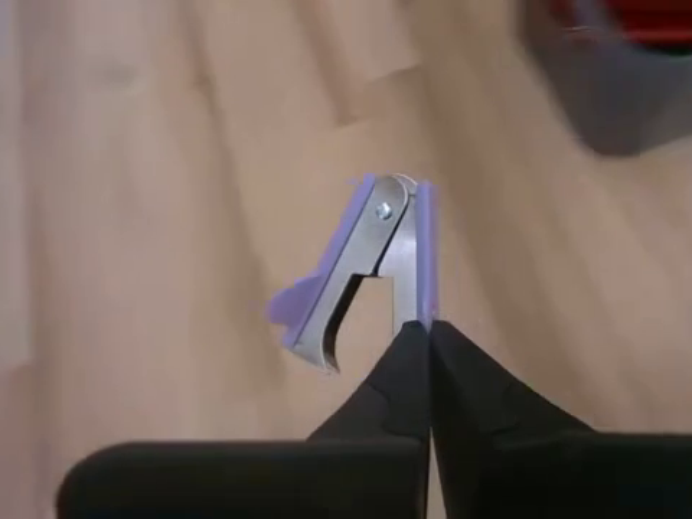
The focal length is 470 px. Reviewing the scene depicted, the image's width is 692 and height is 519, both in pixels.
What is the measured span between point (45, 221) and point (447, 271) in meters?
0.254

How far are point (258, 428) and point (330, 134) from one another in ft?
0.570

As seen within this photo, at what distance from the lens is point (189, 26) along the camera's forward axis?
1.141ft

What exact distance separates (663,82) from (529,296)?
11.1 cm

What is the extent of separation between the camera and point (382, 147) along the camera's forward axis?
280 mm

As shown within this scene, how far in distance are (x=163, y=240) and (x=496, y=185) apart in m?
0.197

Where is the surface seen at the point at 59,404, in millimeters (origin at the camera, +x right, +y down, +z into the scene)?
(-154, 79, 264)

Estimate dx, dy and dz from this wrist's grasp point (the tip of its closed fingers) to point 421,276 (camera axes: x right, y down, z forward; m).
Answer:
(0.002, -0.015, 0.018)

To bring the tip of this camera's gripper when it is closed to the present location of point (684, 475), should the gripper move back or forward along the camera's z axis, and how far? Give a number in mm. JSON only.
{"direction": "back", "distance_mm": 75}

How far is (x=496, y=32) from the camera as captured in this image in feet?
0.958

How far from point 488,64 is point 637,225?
0.133m

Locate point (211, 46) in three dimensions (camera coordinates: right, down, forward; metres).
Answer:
(-0.094, -0.149, 0.336)

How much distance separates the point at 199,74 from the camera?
32.9 centimetres

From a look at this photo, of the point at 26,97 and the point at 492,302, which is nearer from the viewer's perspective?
the point at 492,302

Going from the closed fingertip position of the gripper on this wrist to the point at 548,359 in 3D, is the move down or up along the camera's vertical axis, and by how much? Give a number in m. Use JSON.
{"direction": "down", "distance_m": 0.029}

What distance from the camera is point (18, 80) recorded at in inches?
14.26

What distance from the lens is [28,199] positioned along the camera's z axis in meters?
0.320

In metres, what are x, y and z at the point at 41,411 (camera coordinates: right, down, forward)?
(-0.164, 0.083, 0.265)

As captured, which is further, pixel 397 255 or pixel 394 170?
pixel 394 170

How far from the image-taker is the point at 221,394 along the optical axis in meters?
0.247

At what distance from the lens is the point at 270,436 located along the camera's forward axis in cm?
23.4

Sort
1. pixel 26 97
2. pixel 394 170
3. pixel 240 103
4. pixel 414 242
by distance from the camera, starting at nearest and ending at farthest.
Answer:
pixel 414 242 → pixel 394 170 → pixel 240 103 → pixel 26 97

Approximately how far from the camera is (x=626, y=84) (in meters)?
0.193

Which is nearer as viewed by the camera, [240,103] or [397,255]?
[397,255]

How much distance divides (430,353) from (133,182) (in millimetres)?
275

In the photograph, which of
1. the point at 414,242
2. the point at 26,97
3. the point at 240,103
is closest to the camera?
the point at 414,242

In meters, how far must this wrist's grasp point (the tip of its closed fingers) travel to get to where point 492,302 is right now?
0.139
